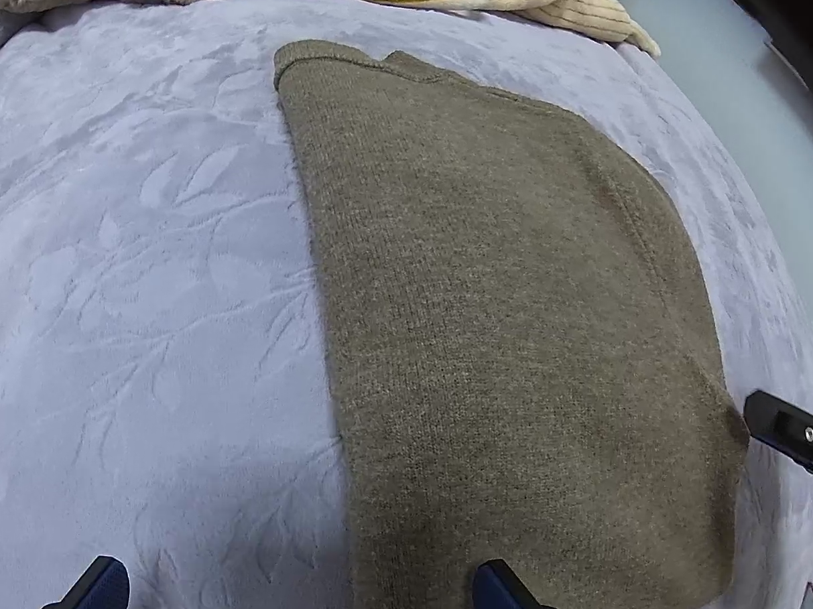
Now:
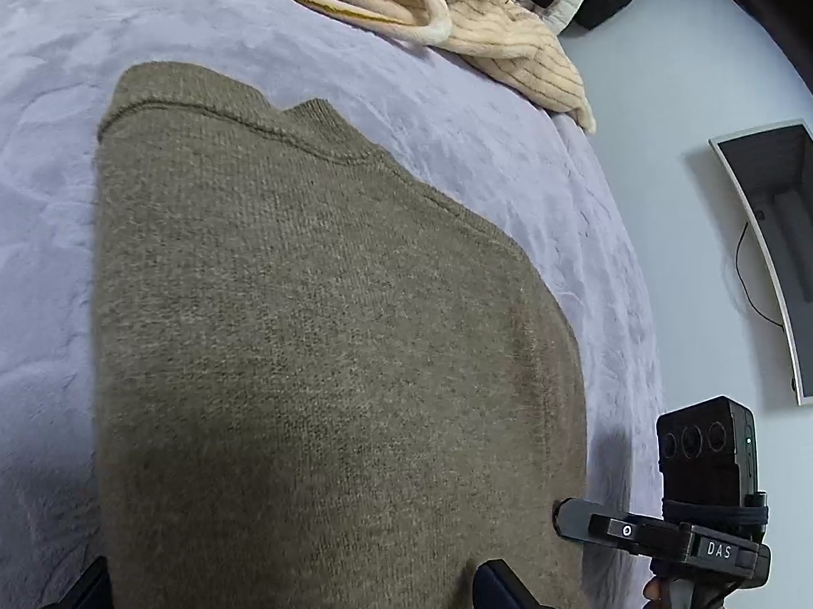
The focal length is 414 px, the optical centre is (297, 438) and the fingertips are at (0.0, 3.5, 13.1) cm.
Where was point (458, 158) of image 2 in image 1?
[527, 81]
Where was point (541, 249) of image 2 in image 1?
[623, 141]
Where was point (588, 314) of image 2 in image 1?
[682, 189]
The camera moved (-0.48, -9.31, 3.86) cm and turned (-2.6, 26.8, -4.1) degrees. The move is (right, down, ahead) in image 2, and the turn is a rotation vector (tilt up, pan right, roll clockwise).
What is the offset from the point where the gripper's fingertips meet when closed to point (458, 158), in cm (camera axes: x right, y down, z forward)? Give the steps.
In image 1: (527, 81)
Lens distortion: too large to triangulate
Depth: about 18.5 cm
Right of the camera: about 9.2 cm
Down from the camera: about -16.2 cm
Offset = (right, down, depth) - fingertips = (9.2, -16.2, 18.5) - (0.0, 3.5, 13.1) = (9.2, -19.7, 5.4) cm
If I closed now, would that point be between the fingertips? no
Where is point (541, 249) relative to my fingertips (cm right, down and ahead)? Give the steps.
In image 1: (623, 141)
Lens distortion: too large to triangulate
Depth: about 21.6 cm
Right of the camera: about 16.0 cm
Down from the camera: about -12.4 cm
Offset = (right, down, depth) - fingertips = (16.0, -12.4, 21.6) - (0.0, 3.5, 13.1) = (16.0, -15.9, 8.5) cm
If I closed now, would that point be between the fingertips? no
